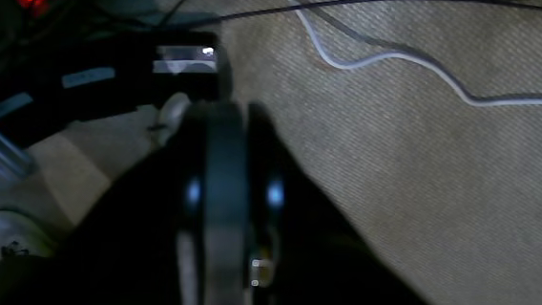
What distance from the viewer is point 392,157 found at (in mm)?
740

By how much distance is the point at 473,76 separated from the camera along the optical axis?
667mm

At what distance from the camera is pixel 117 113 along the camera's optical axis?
68.8 cm

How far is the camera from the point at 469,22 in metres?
0.629

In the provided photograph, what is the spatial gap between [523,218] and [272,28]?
0.473 m

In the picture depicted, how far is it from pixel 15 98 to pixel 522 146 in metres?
0.675

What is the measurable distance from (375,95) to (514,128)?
190 millimetres

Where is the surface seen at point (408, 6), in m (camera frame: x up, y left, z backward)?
(0.168, -0.156, -0.618)

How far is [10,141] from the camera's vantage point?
28.00 inches

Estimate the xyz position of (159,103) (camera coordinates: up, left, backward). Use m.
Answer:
(0.064, 0.147, -0.669)

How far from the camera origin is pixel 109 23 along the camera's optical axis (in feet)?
2.074

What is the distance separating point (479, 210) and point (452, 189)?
0.195ft

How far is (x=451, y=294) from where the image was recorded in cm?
90.2

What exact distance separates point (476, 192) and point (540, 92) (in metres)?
0.167

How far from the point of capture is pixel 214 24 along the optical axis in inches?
25.07

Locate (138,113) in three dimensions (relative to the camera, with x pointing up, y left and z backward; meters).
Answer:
(0.054, 0.183, -0.700)

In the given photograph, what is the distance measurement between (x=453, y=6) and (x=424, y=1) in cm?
3.4

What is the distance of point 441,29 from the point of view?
2.079ft
